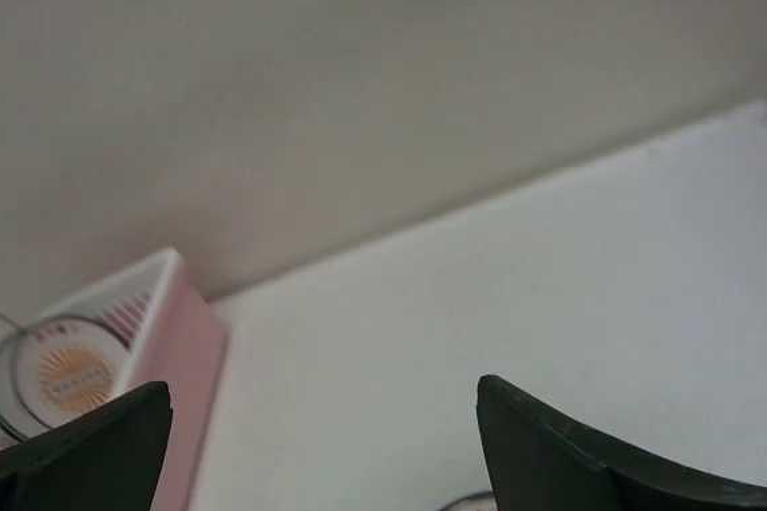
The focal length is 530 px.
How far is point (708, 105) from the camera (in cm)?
56.8
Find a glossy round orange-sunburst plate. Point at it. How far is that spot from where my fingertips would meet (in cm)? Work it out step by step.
Where the fingertips would meet: pixel (322, 389), depth ≈ 14.9 cm
Glossy round orange-sunburst plate: pixel (68, 360), depth ≈ 70.5 cm
Forward = object depth - fingertip depth = 70.5 - 14.9 = 55.6 cm
Right of the fingertips ≈ -36.0 cm
Down from the fingertips ≈ 3.4 cm
Distance = √(forward² + right² + down²) = √(55.6² + (-36.0)² + 3.4²) = 66.3 cm
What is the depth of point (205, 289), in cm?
85.9
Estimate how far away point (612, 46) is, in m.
0.535
